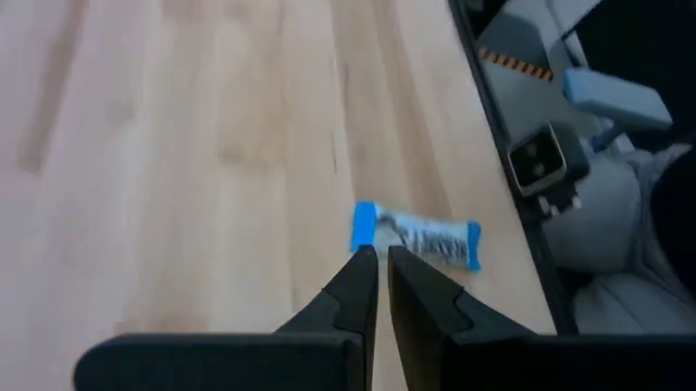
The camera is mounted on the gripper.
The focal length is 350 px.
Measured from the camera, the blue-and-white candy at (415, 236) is 9.0 inches away.
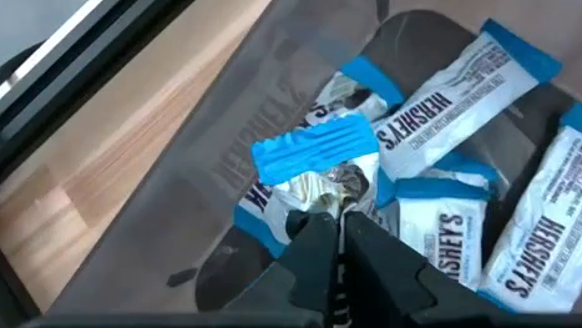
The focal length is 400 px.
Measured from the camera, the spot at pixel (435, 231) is 5.5 inches away.
